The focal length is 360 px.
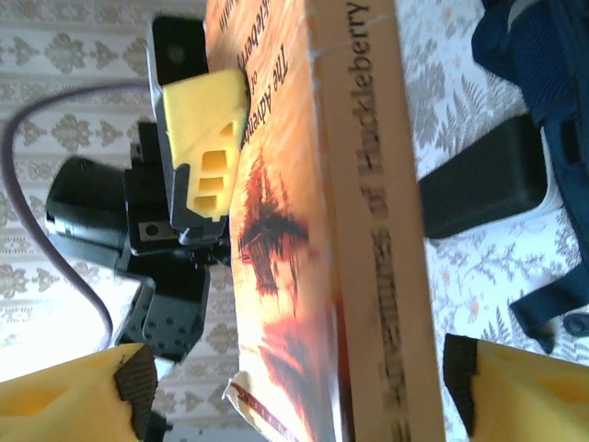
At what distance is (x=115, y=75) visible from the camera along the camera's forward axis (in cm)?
65.7

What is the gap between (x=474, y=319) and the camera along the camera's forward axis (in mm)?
370

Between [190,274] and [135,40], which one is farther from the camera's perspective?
[135,40]

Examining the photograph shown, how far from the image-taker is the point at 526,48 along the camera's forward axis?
23.2 cm

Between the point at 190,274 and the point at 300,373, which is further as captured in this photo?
the point at 190,274

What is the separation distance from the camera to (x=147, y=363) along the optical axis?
0.295ft

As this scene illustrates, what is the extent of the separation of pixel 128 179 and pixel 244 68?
9.2 cm

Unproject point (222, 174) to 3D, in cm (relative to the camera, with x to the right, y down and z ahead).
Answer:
(-3.0, -1.8, 14.2)

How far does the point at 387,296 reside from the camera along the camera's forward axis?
6.3 centimetres

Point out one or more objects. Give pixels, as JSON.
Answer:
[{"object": "cover", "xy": [276, 230]}]

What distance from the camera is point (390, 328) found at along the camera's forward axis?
0.06m

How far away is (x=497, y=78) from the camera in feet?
1.08

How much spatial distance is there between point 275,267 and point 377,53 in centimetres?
6.0

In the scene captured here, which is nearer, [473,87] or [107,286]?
[473,87]

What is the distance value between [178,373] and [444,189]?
62.4 centimetres

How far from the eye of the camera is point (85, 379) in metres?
0.07

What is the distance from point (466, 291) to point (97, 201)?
359mm

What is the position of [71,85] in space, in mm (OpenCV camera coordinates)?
(-410, -246, 645)
